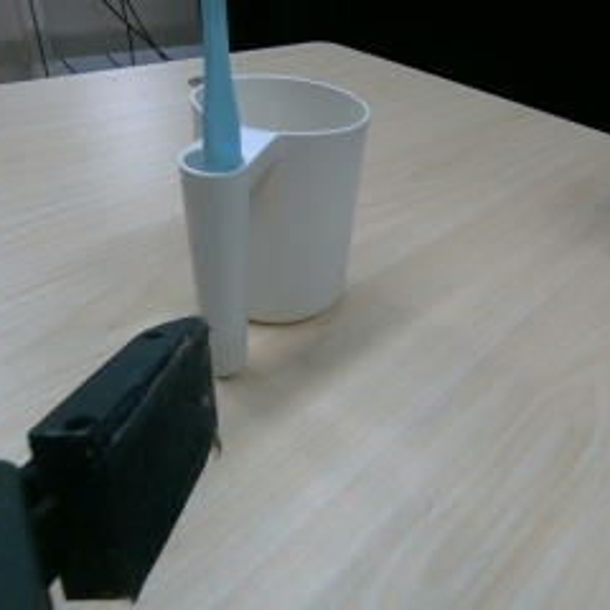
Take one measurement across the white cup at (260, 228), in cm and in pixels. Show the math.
Actual size ~ 14.1 cm
Endpoints: (240, 370), (283, 76)
Apparent size = sqrt((283 - 240)**2 + (370 - 76)**2) = 297 px
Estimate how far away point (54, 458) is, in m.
0.062
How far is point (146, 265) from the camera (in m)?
0.293
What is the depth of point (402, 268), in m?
0.322
